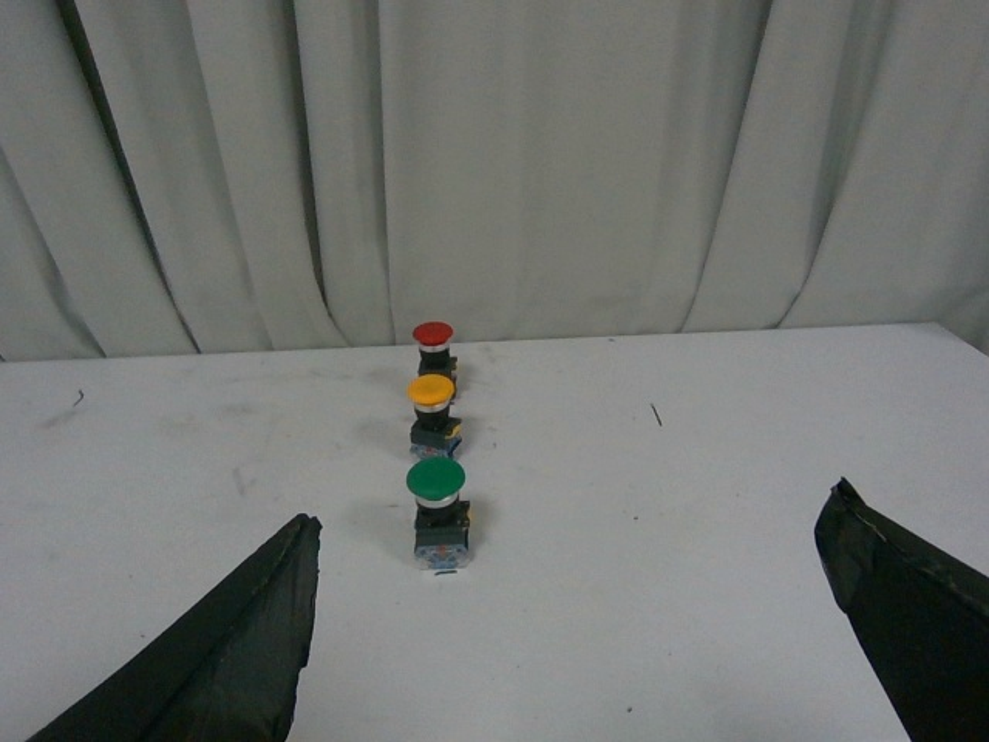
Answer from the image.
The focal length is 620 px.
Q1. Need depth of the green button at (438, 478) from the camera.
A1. approximately 15.8 inches

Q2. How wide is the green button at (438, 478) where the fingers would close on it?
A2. approximately 1.5 inches

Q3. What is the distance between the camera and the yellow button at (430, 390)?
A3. approximately 19.3 inches

